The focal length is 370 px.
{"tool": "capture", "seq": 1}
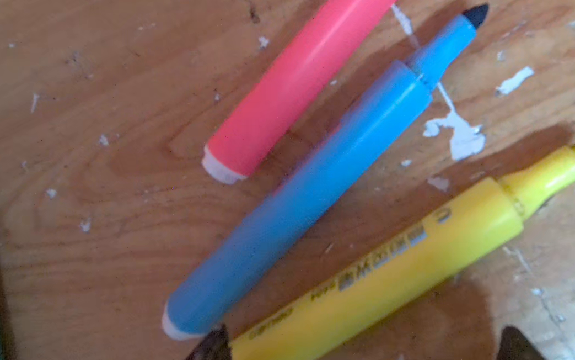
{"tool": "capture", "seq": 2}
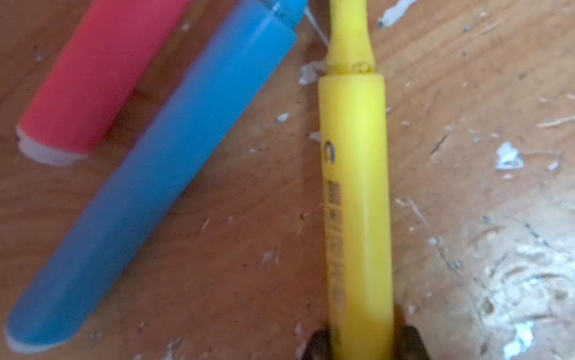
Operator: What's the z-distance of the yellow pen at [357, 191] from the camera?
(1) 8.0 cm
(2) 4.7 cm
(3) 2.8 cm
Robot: 1
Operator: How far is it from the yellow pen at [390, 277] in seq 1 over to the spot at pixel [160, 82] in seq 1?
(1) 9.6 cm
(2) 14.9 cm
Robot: 1
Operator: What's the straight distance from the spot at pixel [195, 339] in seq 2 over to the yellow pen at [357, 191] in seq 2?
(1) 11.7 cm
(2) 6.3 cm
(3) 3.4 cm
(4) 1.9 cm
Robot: 2
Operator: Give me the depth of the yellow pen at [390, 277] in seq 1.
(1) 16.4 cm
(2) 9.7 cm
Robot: 2
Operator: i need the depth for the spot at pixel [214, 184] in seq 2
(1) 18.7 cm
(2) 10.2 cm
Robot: 2
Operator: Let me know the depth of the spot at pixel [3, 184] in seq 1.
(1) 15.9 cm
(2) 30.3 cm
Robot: 1
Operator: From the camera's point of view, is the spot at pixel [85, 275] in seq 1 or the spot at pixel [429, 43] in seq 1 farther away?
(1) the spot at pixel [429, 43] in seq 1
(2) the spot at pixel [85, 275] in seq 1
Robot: 2
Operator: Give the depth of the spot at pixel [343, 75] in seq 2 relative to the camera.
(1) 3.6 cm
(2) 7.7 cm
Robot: 2
